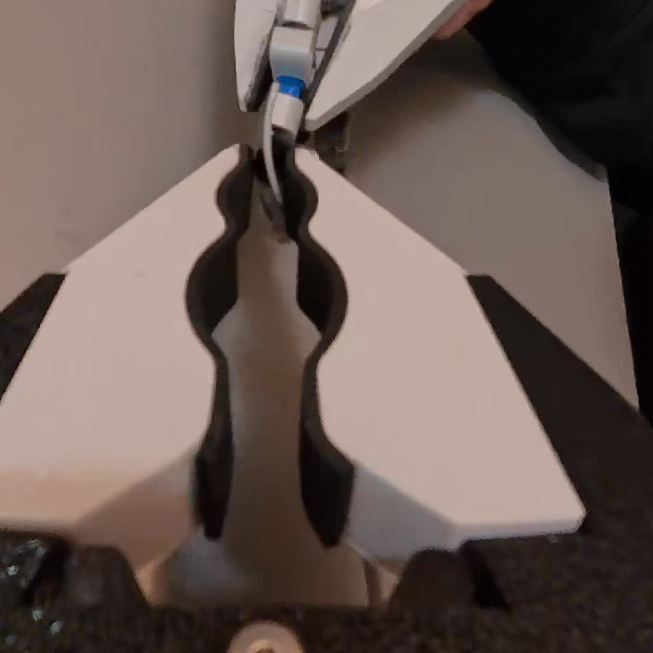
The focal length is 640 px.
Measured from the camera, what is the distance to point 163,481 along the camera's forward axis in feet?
0.230

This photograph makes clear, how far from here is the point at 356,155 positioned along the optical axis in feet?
0.756

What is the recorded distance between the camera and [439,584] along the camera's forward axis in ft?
0.211

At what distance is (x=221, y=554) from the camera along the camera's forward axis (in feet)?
0.509

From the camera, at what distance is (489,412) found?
0.080 m

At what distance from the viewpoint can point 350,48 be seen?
0.426ft

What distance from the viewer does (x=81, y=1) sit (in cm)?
17.9

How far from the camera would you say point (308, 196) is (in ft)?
0.379

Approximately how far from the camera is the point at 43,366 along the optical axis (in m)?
0.080
